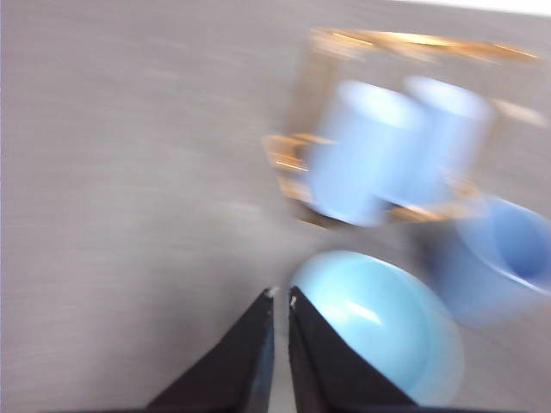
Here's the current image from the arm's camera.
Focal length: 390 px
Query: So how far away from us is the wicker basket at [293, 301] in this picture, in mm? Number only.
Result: not in frame
Query: Find the rack and give the pixel.
Result: [297, 155]
Query: In this picture, how far from the camera is the bowl at [379, 323], in mm? Number only.
Result: 357
